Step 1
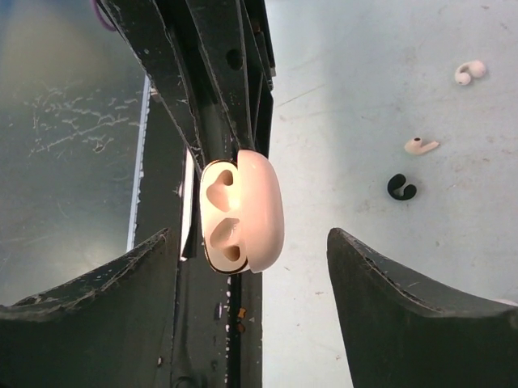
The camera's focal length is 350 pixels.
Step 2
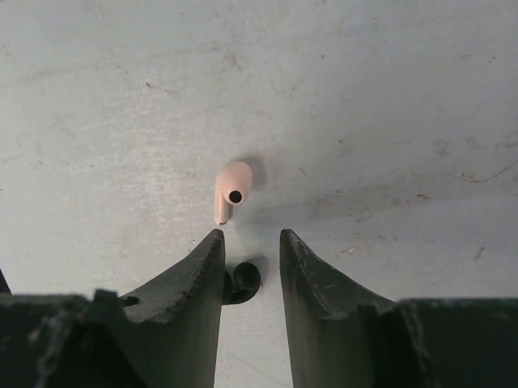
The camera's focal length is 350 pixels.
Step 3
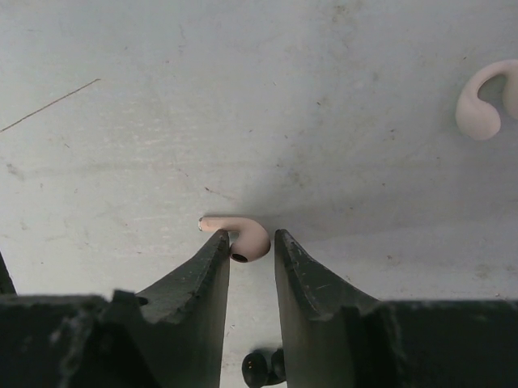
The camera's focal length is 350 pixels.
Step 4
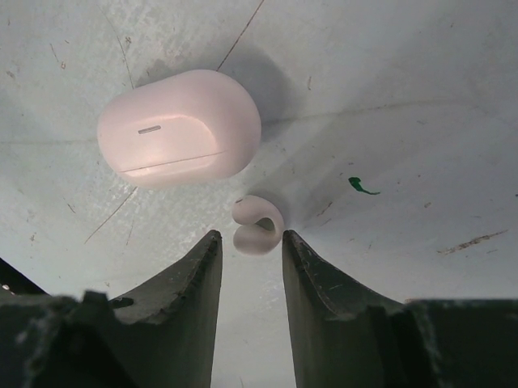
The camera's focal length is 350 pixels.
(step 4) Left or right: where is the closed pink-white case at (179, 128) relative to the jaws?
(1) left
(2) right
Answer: (1) left
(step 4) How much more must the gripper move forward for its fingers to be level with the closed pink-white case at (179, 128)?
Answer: 9 mm
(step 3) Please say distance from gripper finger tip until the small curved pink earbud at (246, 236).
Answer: 2 mm
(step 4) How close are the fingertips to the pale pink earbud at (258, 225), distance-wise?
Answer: 6 mm
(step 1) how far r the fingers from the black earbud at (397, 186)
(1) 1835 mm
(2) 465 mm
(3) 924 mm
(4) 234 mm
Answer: (4) 234 mm
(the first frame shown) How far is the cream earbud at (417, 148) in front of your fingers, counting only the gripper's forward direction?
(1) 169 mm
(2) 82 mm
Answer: (1) 169 mm
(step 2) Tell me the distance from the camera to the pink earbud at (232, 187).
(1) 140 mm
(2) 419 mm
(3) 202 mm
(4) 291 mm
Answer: (1) 140 mm
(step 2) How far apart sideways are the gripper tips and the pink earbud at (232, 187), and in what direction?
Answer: Left by 7 mm
